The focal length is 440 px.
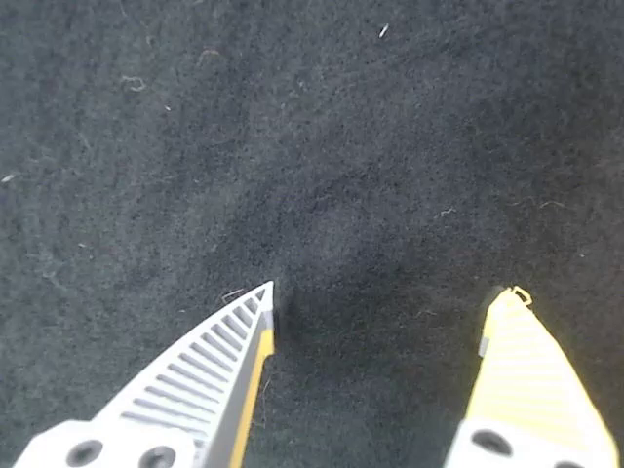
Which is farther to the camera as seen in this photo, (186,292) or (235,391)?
(186,292)

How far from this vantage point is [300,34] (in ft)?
0.393

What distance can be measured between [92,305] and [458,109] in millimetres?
117

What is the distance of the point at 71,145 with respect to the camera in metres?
0.122

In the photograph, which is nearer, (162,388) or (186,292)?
(162,388)

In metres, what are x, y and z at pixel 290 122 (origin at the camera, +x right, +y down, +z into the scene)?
(-0.003, -0.029, 0.122)

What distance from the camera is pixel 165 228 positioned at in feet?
0.409

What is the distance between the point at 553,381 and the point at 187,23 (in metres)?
0.121

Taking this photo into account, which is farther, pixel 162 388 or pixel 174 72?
pixel 174 72

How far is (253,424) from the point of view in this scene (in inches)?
5.20

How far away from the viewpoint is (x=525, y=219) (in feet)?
0.412

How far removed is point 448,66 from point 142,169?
0.088 meters

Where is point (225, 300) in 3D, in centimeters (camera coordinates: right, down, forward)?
(-2.2, 2.1, 12.7)

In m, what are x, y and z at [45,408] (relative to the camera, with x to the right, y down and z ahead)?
(-0.076, 0.053, 0.132)

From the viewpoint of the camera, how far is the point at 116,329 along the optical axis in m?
0.128

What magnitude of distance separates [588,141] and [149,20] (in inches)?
4.88

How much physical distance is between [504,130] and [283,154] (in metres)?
0.061

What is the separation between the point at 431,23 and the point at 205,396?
10.8 cm

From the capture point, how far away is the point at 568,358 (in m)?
0.130

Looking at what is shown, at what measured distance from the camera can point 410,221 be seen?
126 millimetres

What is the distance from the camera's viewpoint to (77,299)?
12.7 centimetres
